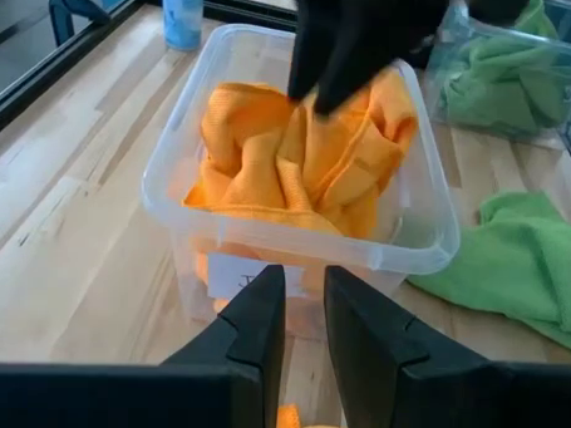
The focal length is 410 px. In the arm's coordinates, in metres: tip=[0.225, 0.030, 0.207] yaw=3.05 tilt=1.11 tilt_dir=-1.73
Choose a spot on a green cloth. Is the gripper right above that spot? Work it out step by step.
Green cloth: pixel (517, 275)
Where the gripper would land: below the picture
Error right in the picture ~ 0.242 m
Error up in the picture ~ 0.154 m
Picture right, in the arm's axes = (cos(yaw), sin(yaw)) = (cos(3.05), sin(3.05)) = (-0.996, 0.091)
Picture up, in the arm's axes = (-sin(yaw), cos(yaw)) = (-0.091, -0.996)
Move = error right * picture right + error up * picture up = 0.242 * (-0.996, 0.091) + 0.154 * (-0.091, -0.996) = (-0.255, -0.131) m
New position = tip + move = (0.225, 0.030) + (-0.255, -0.131) = (-0.030, -0.101) m
Distance to move = sqrt((-0.255)**2 + (-0.131)**2) = 0.287 m
Lined up (within 0.02 m)? 0.287 >= 0.02, so no
